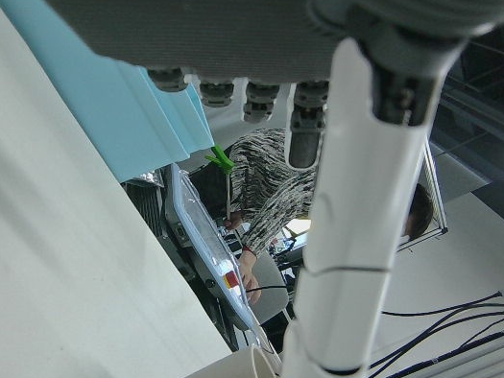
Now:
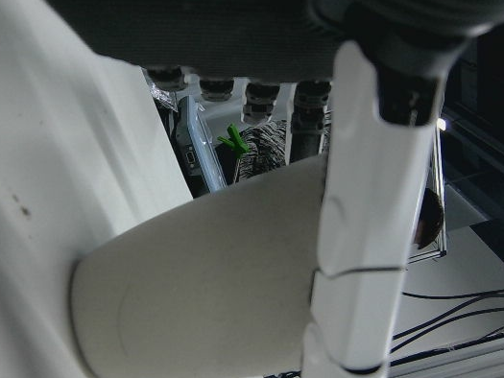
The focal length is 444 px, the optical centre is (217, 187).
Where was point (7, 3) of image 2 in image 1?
[25, 271]
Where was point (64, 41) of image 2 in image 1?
[64, 251]
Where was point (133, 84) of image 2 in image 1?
[121, 220]
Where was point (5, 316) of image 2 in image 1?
out of view
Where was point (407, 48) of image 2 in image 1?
on the gripper
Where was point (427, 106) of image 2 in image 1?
on the gripper
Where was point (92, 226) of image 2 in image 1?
out of view
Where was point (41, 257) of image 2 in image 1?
out of view
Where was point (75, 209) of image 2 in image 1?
out of view
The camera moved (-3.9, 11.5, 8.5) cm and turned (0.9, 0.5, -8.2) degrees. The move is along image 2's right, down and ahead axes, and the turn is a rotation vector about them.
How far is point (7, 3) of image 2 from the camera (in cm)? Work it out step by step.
Same point in image 1: (25, 271)
Lens distortion: small
Corrected for the turn = (25, 271) rotated by (-0.9, -0.5, 8.2) degrees = (9, 250)
Shift in y = 250 - 3 = 247 px
Pixels from centre = 250 - 187 = 63 px
Depth = (focal length · move down - pixels from centre · move ahead) / shift = (444 · 11.5 - 63 · 8.5) / 247 = (5106 - 535.5) / 247 = 4570.5 / 247 = 18.5 cm
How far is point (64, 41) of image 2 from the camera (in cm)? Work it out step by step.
Same point in image 1: (64, 251)
Lens distortion: small
Corrected for the turn = (64, 251) rotated by (-0.9, -0.5, 8.2) degrees = (51, 235)
Shift in y = 235 - 41 = 194 px
Pixels from centre = 235 - 187 = 48 px
Depth = (focal length · move down - pixels from centre · move ahead) / shift = (444 · 11.5 - 48 · 8.5) / 194 = (5106 - 408) / 194 = 4698 / 194 = 24.2 cm
